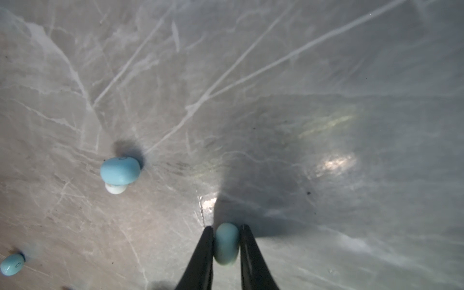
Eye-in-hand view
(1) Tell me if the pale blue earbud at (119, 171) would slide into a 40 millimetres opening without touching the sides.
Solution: Yes
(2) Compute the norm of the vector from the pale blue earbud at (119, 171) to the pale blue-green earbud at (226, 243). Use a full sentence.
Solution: Measured in 3D, the distance from the pale blue earbud at (119, 171) to the pale blue-green earbud at (226, 243) is 68 millimetres.
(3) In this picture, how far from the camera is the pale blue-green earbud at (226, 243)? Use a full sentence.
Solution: Seen from the camera, the pale blue-green earbud at (226, 243) lies at a depth of 86 millimetres.
